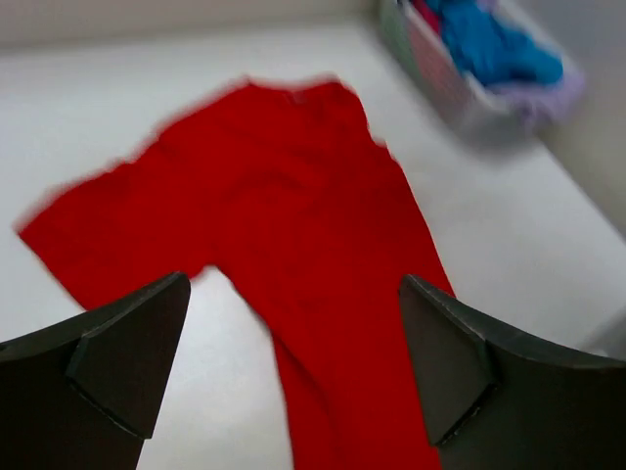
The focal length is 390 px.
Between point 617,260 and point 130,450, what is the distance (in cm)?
79.8

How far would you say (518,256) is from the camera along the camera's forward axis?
0.59 meters

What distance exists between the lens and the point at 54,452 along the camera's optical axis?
76 mm

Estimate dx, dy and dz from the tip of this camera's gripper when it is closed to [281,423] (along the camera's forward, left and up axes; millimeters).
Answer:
(248, 20, -175)

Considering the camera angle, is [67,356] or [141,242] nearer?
[67,356]

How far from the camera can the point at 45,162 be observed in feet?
1.53

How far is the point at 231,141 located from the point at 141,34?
220 mm

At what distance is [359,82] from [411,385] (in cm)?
51.6

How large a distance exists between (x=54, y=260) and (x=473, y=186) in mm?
612

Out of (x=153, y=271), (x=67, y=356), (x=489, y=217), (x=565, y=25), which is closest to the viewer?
(x=67, y=356)

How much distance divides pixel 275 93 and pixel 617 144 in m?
0.61

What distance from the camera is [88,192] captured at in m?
0.46

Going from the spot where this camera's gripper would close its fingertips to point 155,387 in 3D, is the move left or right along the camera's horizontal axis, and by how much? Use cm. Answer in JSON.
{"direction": "left", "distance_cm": 4.2}

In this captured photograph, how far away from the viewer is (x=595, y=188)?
2.365 feet

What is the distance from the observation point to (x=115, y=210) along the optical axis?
461mm

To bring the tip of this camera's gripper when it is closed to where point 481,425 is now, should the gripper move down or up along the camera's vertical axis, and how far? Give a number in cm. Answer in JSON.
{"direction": "down", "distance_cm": 2.2}

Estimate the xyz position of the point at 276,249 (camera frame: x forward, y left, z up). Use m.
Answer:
(0.490, 0.037, -0.013)

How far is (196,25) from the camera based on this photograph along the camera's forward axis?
1.986 ft

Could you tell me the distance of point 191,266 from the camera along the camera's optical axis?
452 millimetres

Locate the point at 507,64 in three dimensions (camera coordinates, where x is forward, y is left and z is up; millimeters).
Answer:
(622, -330, 285)

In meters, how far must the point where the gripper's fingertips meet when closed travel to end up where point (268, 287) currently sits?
0.32

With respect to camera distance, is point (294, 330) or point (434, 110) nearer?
point (294, 330)

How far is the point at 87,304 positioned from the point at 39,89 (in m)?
0.32

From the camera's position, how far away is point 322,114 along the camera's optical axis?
0.63 m

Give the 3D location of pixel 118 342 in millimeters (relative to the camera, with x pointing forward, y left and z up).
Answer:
(97, 48, -26)

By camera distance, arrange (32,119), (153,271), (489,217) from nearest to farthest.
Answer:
(153,271), (32,119), (489,217)

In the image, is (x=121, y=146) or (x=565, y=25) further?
(x=565, y=25)
